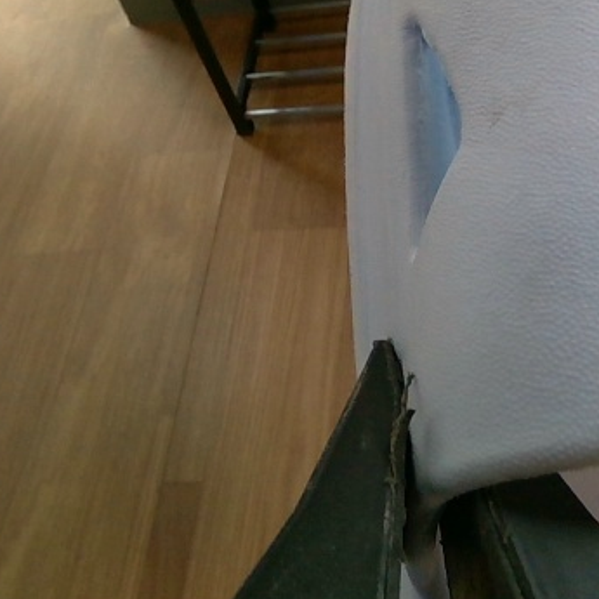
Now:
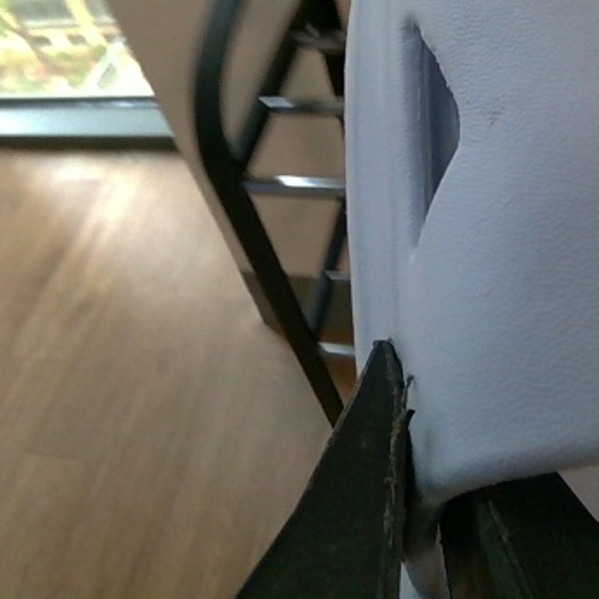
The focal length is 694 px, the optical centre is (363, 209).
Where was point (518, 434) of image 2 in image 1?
on the gripper
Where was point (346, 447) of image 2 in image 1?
on the gripper
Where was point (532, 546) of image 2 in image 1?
on the gripper
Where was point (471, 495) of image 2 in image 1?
on the gripper
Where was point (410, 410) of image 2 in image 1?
on the gripper
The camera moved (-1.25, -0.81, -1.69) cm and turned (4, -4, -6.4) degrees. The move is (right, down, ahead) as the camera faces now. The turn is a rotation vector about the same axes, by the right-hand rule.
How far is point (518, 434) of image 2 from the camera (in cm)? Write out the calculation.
In image 1: it moves with the camera, so can't triangulate
Depth ≈ 6.5 cm
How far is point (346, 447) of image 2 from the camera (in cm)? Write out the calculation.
In image 1: it moves with the camera, so can't triangulate
Depth ≈ 7.3 cm
